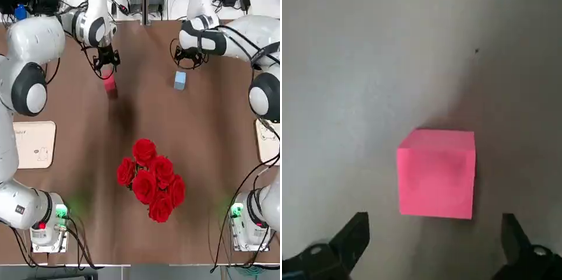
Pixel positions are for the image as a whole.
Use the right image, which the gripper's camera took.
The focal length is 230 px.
The distance from the fingertips to the red block at (436,173) is 3 cm.
